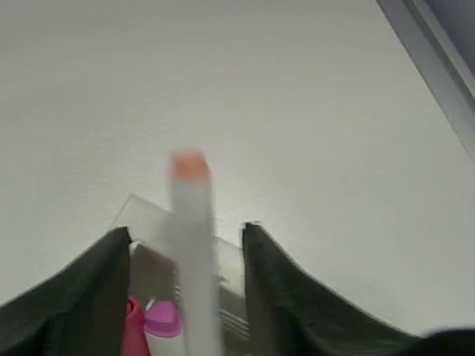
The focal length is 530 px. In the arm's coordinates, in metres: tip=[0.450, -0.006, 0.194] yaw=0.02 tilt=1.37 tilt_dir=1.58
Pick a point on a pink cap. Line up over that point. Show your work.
Pink cap: at (162, 317)
Spot straight below the gripper: (185, 277)
Gap right in the picture ~ -0.007 m
Gap up in the picture ~ -0.013 m
Picture right, in the arm's axes = (cos(yaw), sin(yaw)) = (cos(0.02), sin(0.02)) = (1.000, 0.020)
Picture up, in the arm's axes = (-sin(yaw), cos(yaw)) = (-0.020, 1.000)
Move = gap right * picture right + gap up * picture up = -0.007 * (1.000, 0.020) + (-0.013) * (-0.020, 1.000) = (-0.007, -0.013) m
Goal = tip + move = (0.450, -0.006) + (-0.007, -0.013) = (0.443, -0.019) m
Length of the move = sqrt((-0.007)**2 + (-0.013)**2) = 0.015 m
Already lined up (within 0.02 m)? 0.015 < 0.02, so yes
